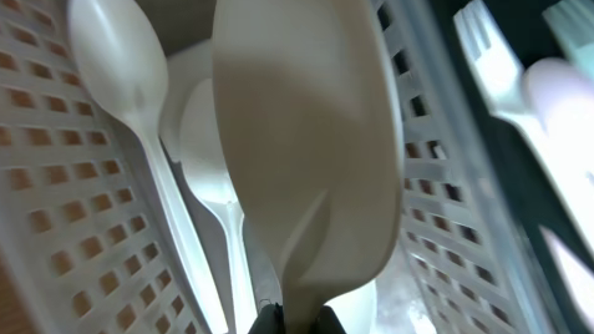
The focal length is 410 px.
Determine whether the spot at (59, 5) or the spot at (122, 286) is closer to the camera.
A: the spot at (59, 5)
B: the spot at (122, 286)
B
Find the distance between the spot at (181, 317) and the camera.
A: 16.8 cm
B: 9.8 cm
A
Could you estimate how far the spot at (46, 303) is from the camera?
A: 16.2 cm
B: 6.4 cm
C: 25.8 cm
D: 10.2 cm
D
What is the depth value of the spot at (192, 132)?
A: 18.5 cm
B: 29.2 cm
A
Say the depth of the spot at (435, 289).
A: 78.1 cm
B: 37.7 cm
C: 18.2 cm
D: 161.7 cm
C
